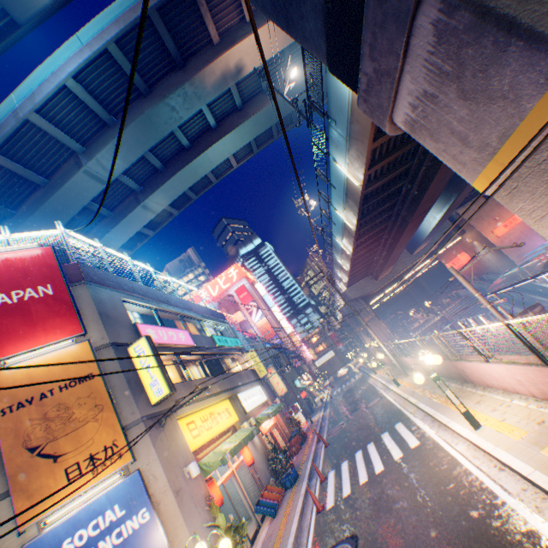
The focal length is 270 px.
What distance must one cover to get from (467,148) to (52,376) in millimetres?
13186

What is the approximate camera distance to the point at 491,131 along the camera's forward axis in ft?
17.8

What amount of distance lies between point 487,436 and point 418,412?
17.8ft

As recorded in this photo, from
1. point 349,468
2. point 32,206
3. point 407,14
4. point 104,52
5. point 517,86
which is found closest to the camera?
point 517,86

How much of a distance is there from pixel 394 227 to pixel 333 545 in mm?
18257

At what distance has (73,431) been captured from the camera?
8.16 m

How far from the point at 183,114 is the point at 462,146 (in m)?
19.5

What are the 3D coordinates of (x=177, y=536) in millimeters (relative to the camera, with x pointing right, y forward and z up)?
(-2770, 7879, -7547)

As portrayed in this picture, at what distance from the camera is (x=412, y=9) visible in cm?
520

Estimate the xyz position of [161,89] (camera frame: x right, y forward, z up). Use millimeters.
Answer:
(-7686, 18703, 12595)

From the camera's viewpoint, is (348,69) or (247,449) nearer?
(348,69)

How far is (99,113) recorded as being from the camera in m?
18.0

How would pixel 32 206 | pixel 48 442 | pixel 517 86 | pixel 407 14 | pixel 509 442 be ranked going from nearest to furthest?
1. pixel 517 86
2. pixel 407 14
3. pixel 509 442
4. pixel 48 442
5. pixel 32 206

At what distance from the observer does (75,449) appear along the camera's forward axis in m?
7.95

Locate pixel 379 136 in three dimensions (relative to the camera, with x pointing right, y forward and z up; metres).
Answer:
(4.29, 11.12, 5.58)

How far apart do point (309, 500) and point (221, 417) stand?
537 cm

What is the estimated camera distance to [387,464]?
9.73m

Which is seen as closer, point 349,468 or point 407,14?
point 407,14

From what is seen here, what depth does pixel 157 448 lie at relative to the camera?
901 cm

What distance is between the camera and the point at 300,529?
31.3ft

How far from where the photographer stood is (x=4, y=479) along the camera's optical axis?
7.18 meters

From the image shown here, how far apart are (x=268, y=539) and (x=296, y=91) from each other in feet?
96.0

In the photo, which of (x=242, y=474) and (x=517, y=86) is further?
(x=242, y=474)
